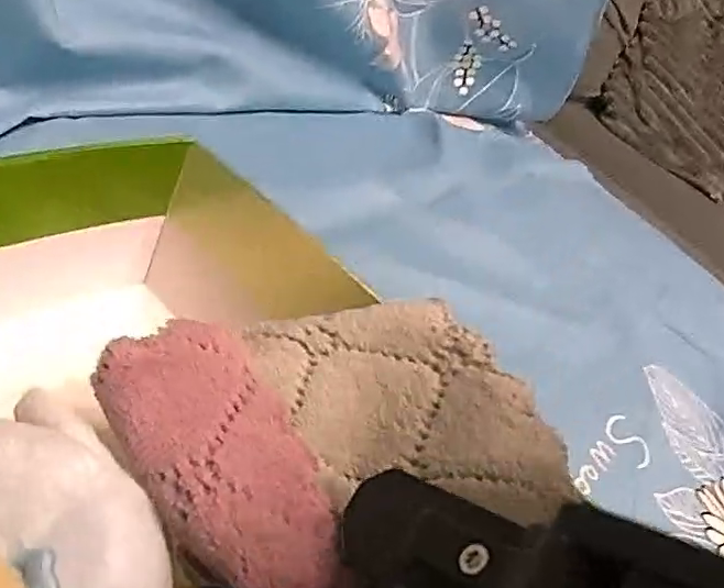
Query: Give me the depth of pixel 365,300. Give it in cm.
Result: 20.9 centimeters
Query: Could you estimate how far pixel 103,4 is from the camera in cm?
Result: 34.7 centimeters
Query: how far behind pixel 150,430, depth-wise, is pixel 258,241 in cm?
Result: 10.1 centimeters
